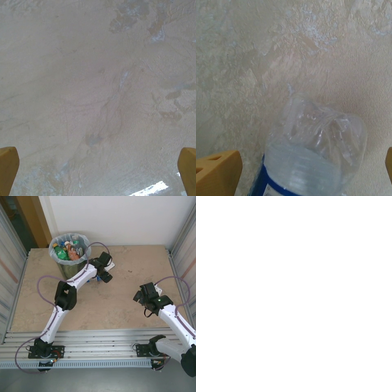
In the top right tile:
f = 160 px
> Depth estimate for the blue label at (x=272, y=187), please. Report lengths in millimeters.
84 millimetres.
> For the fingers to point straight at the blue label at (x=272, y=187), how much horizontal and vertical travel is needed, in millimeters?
21 millimetres left, then 8 millimetres down.
